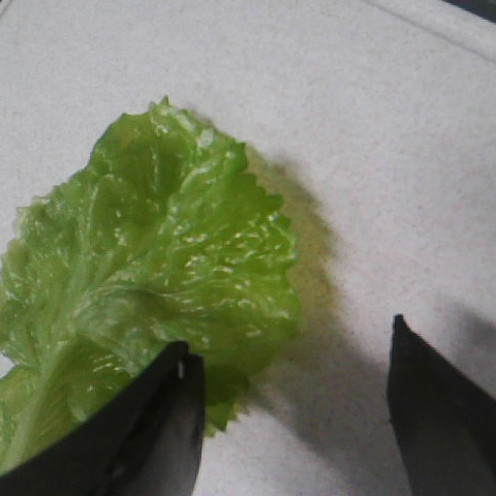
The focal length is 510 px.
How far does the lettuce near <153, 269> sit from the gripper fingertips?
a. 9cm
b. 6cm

b.

